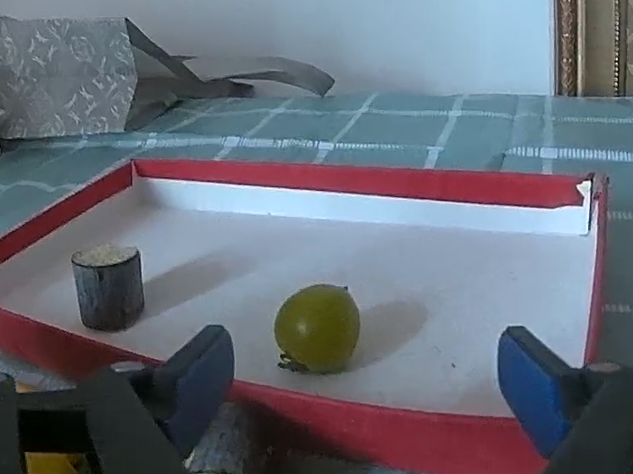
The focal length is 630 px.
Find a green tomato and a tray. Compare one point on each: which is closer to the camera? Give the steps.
Green tomato: pixel (320, 321), depth ≈ 24.9 cm
Tray: pixel (442, 260), depth ≈ 33.1 cm
Compare the depths: 24.9 < 33.1
Closer to the camera: green tomato
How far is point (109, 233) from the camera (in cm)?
39.4
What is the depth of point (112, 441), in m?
0.070
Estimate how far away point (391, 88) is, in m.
0.841
